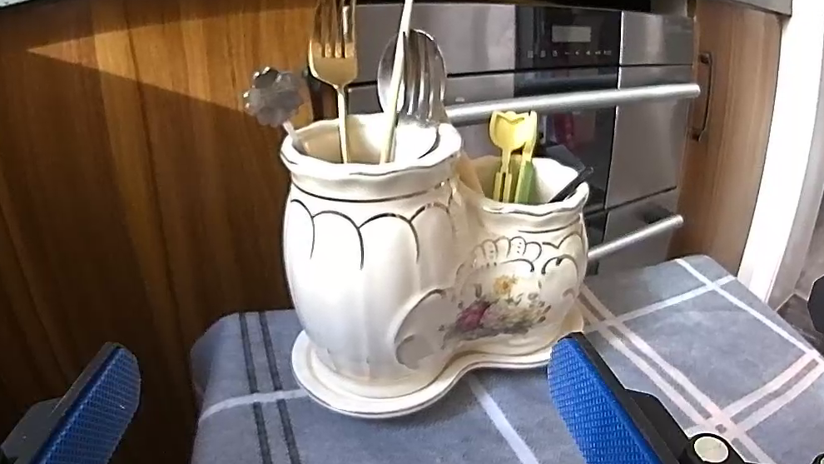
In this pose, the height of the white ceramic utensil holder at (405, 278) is 15.0cm.
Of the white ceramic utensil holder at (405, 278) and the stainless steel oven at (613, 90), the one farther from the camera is the stainless steel oven.
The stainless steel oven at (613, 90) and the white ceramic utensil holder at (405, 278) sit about 47.8cm from each other.
